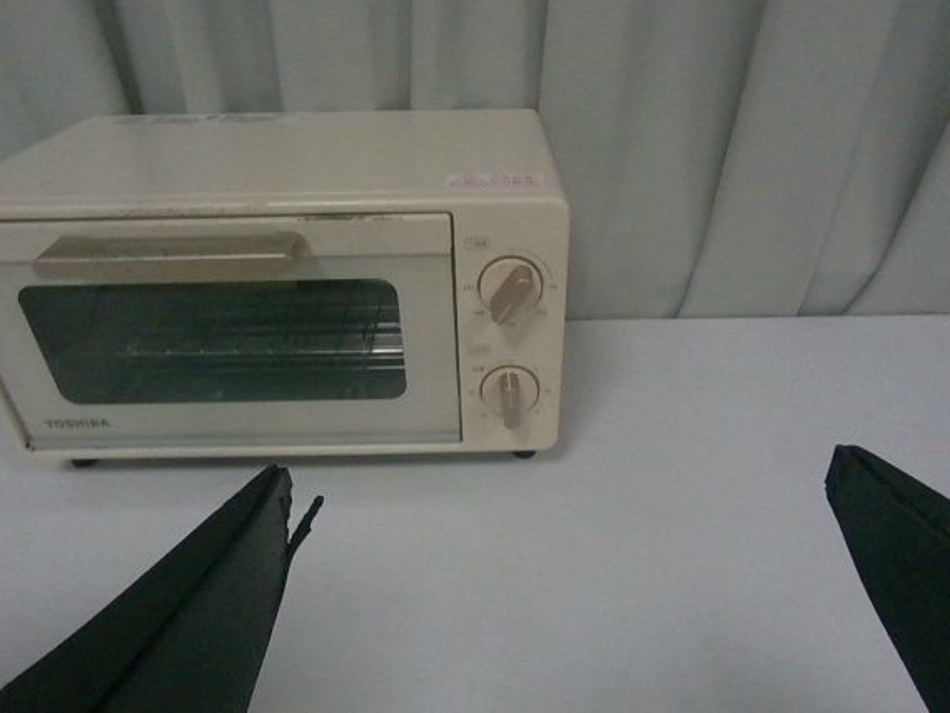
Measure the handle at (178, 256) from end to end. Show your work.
True size ≈ 13.3 cm
Edges: (35, 259), (297, 255)
Size in the image = √((297 - 35)² + (259 - 255)²) = 262 px
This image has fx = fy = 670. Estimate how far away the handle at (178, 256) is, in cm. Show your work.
Depth = focal length · true size / size in the image = 670 · 13.3 / 262 = 34.0 cm
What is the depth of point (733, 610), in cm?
36.8
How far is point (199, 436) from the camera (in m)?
0.425
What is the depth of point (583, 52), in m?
0.451
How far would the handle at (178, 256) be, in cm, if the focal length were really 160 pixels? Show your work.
Depth = focal length · true size / size in the image = 160 · 13.3 / 262 = 8.1 cm
